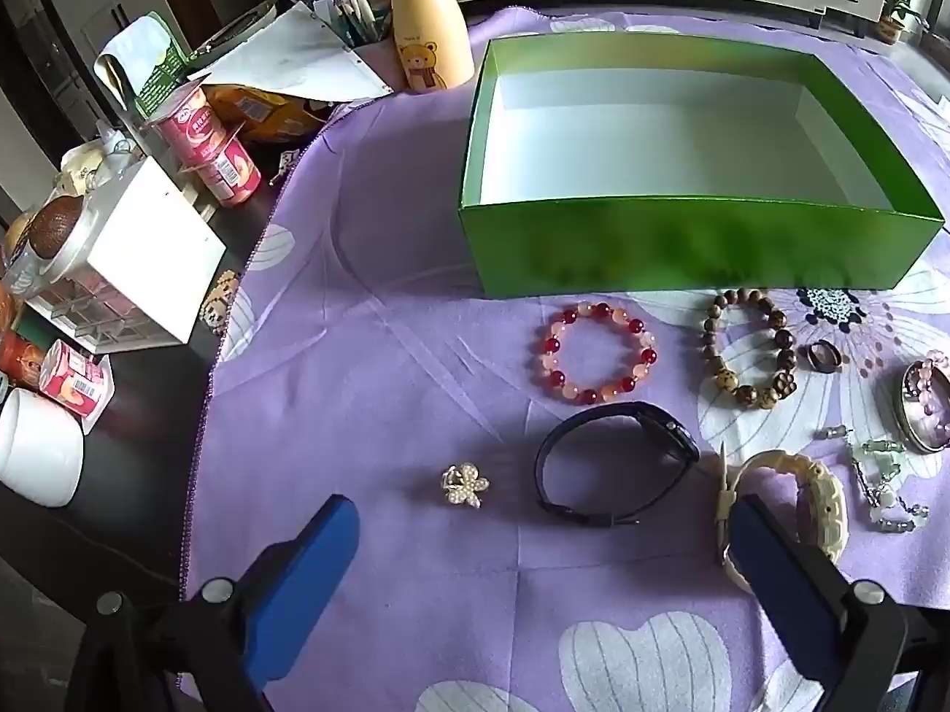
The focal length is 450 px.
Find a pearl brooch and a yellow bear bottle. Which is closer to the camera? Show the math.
Pearl brooch: at (465, 485), depth ≈ 19.9 cm
Yellow bear bottle: at (425, 28), depth ≈ 31.0 cm
Depths: 19.9 < 31.0
Answer: pearl brooch
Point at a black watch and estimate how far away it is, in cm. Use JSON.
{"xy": [615, 465], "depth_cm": 20.9}
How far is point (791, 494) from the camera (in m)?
0.193
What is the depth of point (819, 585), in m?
0.066
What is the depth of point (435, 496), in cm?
20.9
